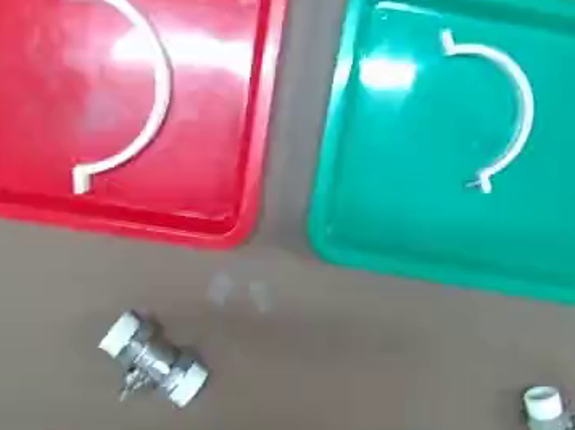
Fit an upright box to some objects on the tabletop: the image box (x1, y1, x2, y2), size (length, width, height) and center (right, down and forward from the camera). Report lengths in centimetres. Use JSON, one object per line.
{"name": "metal valve fitting", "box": [100, 311, 209, 407], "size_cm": [10.0, 6.8, 4.8], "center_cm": [-13.2, 14.3, 59.1]}

